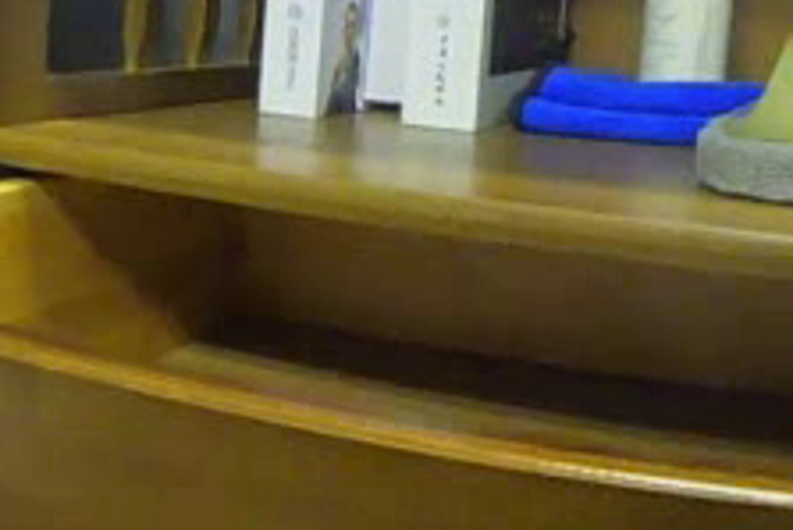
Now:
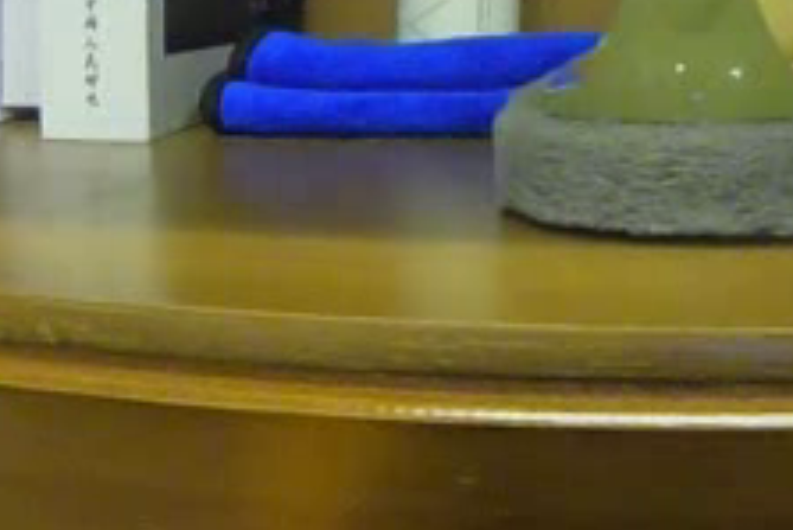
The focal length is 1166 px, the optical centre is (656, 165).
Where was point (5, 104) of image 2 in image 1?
[368, 98]
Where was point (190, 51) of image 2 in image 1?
[502, 74]
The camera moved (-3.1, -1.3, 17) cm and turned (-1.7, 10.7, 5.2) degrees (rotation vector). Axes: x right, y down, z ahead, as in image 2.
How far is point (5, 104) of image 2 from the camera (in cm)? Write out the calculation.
Match in image 1: (368, 98)
Lens distortion: too large to triangulate
Depth by eye ≈ 32.0 cm
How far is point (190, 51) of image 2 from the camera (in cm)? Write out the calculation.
Match in image 1: (502, 74)
Lens distortion: too large to triangulate
Depth by eye ≈ 32.7 cm
